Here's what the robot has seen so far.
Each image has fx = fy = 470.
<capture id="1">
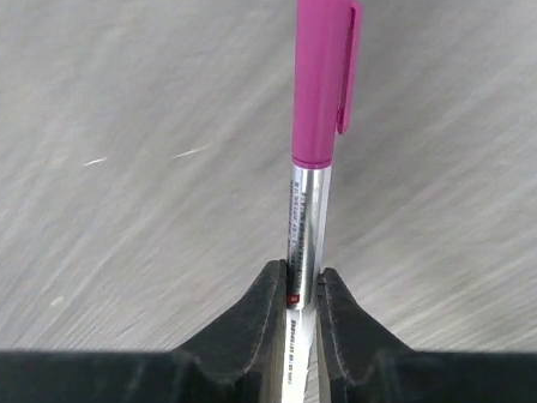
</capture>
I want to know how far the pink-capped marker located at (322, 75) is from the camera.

It's about 4.3 in away.

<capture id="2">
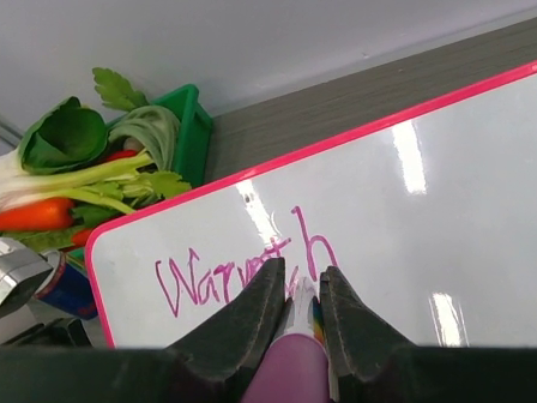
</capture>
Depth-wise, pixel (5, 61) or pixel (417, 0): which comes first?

Looks like pixel (417, 0).

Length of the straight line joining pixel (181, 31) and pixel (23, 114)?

The distance is about 15.0 in.

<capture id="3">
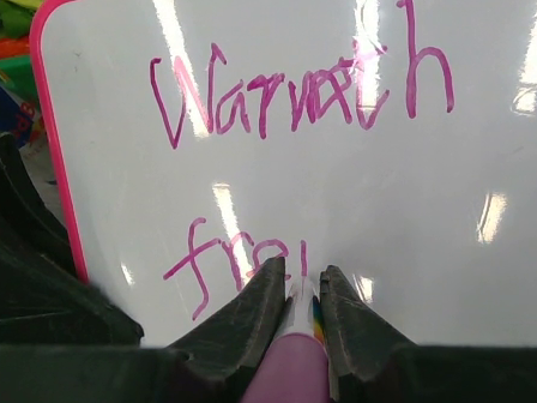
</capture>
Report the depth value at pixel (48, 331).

It's roughly 8.9 in from the lens.

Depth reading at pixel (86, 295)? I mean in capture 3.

Looks like 8.9 in.

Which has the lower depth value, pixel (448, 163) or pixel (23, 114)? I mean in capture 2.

Pixel (448, 163), I think.

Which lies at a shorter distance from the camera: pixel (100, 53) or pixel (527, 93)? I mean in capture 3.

The nearer one is pixel (527, 93).

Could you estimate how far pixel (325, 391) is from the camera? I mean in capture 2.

The camera is 2.8 in from pixel (325, 391).

